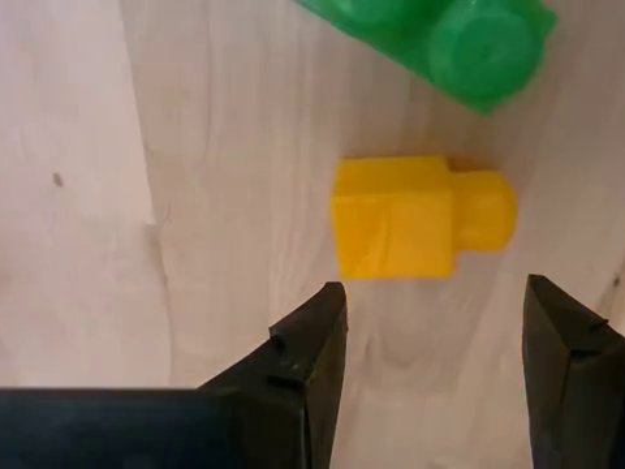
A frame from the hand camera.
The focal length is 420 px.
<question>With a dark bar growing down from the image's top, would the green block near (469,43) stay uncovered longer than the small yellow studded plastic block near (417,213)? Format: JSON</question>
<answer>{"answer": "no"}</answer>
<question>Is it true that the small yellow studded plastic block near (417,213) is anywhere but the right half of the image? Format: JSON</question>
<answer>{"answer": "no"}</answer>
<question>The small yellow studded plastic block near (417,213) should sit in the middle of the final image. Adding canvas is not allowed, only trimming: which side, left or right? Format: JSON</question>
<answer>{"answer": "left"}</answer>
